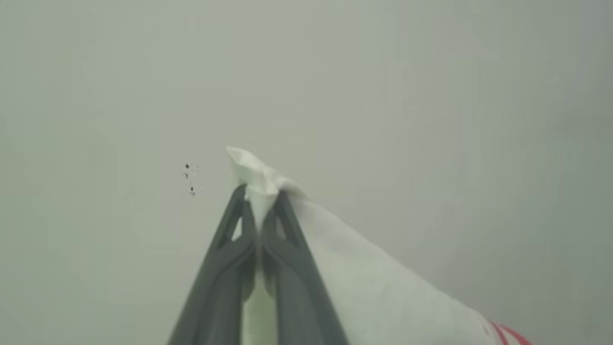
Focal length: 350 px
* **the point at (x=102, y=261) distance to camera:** 14 inches
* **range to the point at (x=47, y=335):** 12 inches
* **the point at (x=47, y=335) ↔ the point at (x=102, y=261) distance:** 3 inches
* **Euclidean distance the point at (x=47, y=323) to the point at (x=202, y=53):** 13 inches
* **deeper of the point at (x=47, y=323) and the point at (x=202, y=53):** The point at (x=202, y=53)
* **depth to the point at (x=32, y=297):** 12 inches
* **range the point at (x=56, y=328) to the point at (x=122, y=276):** 3 inches
